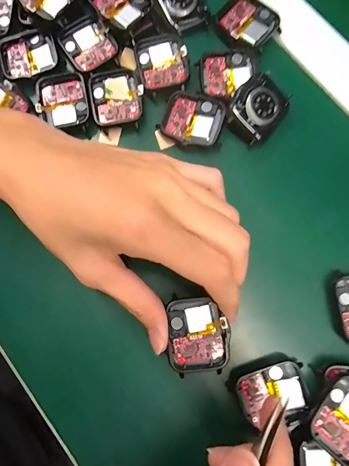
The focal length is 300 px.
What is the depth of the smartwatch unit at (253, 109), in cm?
21.2
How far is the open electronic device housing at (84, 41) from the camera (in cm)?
22.8
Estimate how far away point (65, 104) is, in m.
0.217
